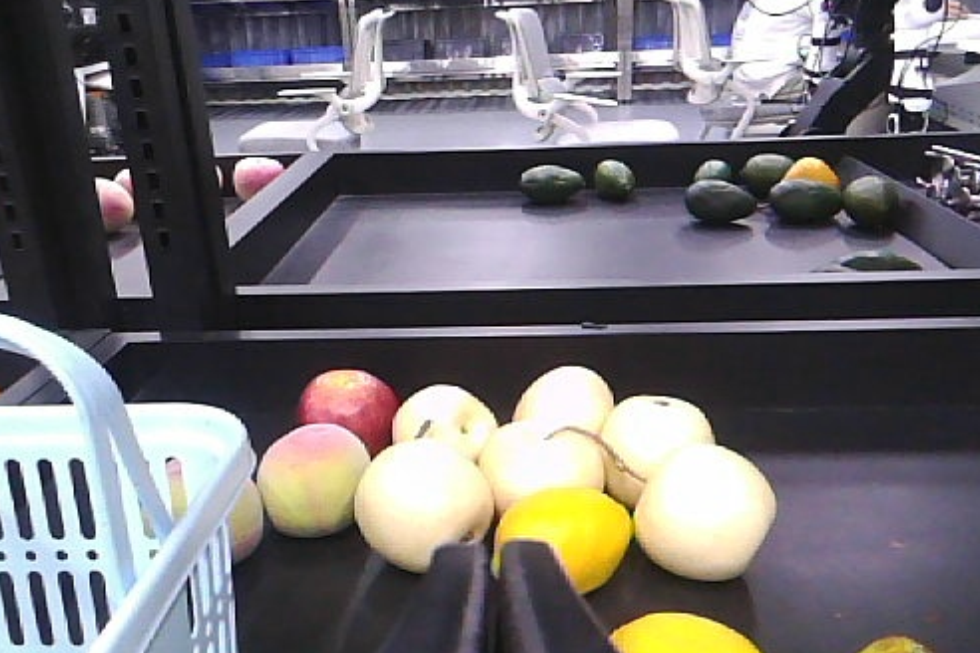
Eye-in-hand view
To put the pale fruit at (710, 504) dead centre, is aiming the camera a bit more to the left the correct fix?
No.
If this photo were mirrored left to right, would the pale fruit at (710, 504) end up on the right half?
No.
